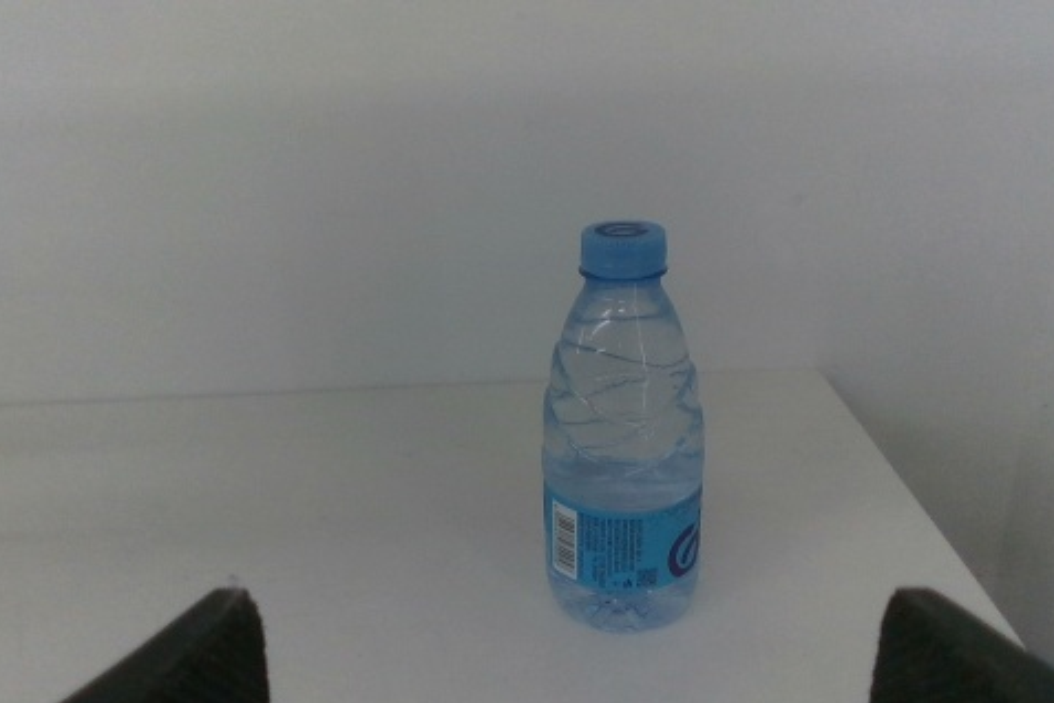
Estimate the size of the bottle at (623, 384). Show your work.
Actual size ≈ 17.0 cm
Edge pixels: (623, 222), (623, 631)
Apparent size = 631 - 222 = 409 px
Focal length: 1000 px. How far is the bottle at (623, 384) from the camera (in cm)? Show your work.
Distance from the camera = focal length × actual size / apparent size = 1000 × 17.0 / 409 = 41.6 cm
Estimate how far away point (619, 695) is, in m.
0.393
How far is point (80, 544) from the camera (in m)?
0.494
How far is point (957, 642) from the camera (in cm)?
10.0
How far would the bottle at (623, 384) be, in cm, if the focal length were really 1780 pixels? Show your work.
Distance from the camera = focal length × actual size / apparent size = 1780 × 17.0 / 409 = 74.0 cm
